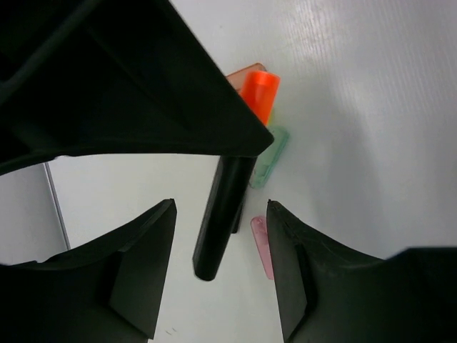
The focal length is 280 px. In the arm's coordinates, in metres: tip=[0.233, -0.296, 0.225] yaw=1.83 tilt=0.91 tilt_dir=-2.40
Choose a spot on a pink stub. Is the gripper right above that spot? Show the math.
Pink stub: pixel (259, 221)
Going straight down, the gripper lands at: (218, 206)
Offset right in the picture ≈ -0.072 m (measured in the arm's xy plane; from this camera angle, the point appears right of the landing spot)
Offset up in the picture ≈ -0.068 m
Picture right, in the arm's axes = (cos(yaw), sin(yaw)) = (cos(1.83), sin(1.83)) = (-0.256, 0.967)
Picture up, in the arm's axes = (-sin(yaw), cos(yaw)) = (-0.967, -0.256)
Move = offset right × picture right + offset up × picture up = -0.072 × (-0.256, 0.967) + (-0.068) × (-0.967, -0.256) = (0.084, -0.052) m
New position = tip + move = (0.233, -0.296) + (0.084, -0.052) = (0.317, -0.348) m
Distance to move = √(0.084² + (-0.052)²) = 0.099 m
Lined up (within 0.02 m)? 0.099 ≥ 0.02, so no
